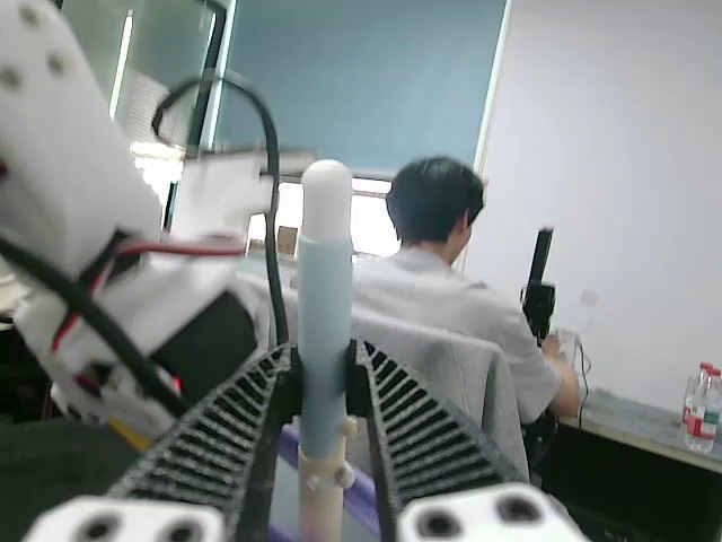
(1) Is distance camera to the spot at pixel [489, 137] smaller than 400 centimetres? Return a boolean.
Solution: True
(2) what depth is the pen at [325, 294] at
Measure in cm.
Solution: 12
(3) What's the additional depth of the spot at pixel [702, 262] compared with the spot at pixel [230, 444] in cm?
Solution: 153
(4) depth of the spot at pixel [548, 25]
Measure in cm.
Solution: 198
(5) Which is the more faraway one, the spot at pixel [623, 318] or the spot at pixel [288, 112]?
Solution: spot at pixel [288, 112]
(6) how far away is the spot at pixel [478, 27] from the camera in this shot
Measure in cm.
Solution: 215
